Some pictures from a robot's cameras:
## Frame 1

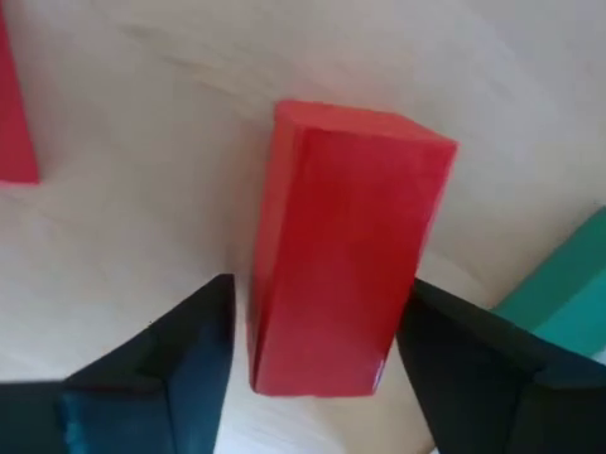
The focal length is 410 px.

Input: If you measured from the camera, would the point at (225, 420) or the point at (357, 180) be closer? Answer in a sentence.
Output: Looking at the point at (225, 420) and the point at (357, 180), the camera sits closer to the point at (357, 180).
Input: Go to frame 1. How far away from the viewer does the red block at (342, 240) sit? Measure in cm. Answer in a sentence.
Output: From the lens, the red block at (342, 240) is about 8 cm away.
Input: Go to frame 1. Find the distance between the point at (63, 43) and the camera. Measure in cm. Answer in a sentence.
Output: The z-distance from the camera to the point at (63, 43) is 8 cm.
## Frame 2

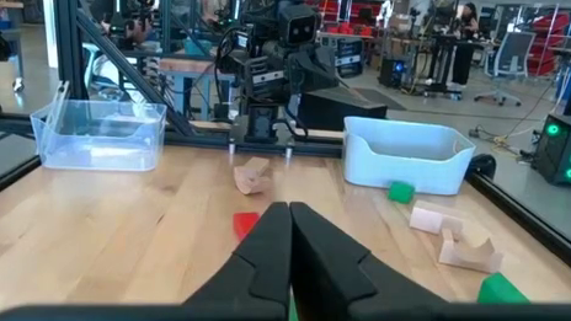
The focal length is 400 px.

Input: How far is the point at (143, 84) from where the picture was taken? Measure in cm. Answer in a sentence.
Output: The distance between the lens and the point at (143, 84) is 72 cm.
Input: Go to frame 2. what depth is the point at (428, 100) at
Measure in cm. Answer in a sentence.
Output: From the lens, the point at (428, 100) is about 525 cm away.
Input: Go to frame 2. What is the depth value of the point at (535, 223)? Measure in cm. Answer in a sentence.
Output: Along the camera's viewing axis, the point at (535, 223) is 56 cm out.
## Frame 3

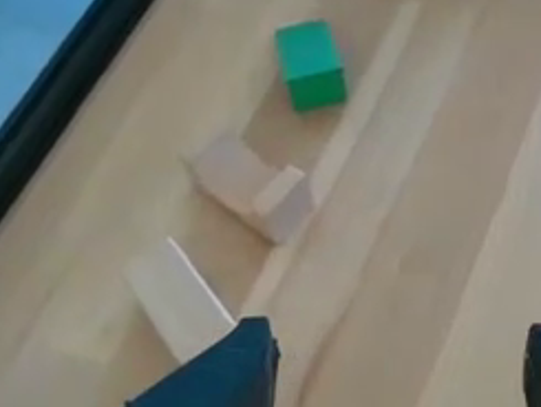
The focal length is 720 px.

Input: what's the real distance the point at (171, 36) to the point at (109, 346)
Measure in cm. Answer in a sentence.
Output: The segment joining the point at (171, 36) and the point at (109, 346) has a length of 20 cm.
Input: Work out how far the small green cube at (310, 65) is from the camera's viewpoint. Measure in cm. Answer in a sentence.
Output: The small green cube at (310, 65) appears at a camera distance of 39 cm.
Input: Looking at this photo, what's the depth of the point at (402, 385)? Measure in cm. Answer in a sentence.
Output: In this image, the depth of the point at (402, 385) is roughly 31 cm.
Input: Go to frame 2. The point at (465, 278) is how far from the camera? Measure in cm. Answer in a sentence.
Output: The distance between the lens and the point at (465, 278) is 44 cm.
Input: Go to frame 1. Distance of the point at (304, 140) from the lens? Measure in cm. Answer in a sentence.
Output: The point at (304, 140) appears at a camera distance of 7 cm.
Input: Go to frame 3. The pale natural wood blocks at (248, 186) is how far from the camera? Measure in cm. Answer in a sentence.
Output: The depth of the pale natural wood blocks at (248, 186) is 37 cm.
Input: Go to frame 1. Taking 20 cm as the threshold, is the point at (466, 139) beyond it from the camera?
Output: Nope.
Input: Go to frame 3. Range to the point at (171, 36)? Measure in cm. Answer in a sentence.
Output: The point at (171, 36) sits 45 cm from the camera.
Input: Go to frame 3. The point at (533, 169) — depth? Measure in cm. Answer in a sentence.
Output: Along the camera's viewing axis, the point at (533, 169) is 35 cm out.
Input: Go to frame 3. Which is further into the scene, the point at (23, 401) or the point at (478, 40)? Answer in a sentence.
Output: Between the point at (23, 401) and the point at (478, 40), the object deeper in the scene is the point at (478, 40).
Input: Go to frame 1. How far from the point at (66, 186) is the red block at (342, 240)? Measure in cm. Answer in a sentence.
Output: As the crow flies, the red block at (342, 240) to the point at (66, 186) is 7 cm.
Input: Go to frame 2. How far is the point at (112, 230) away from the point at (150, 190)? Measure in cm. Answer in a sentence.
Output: The actual distance between the point at (112, 230) and the point at (150, 190) is close to 12 cm.
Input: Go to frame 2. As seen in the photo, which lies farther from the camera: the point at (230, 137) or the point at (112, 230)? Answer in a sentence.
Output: Of the pair the point at (230, 137) and the point at (112, 230), the one farther out is the point at (230, 137).
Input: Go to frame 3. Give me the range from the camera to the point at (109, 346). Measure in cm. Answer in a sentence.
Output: The point at (109, 346) lies at roughly 35 cm from the camera.
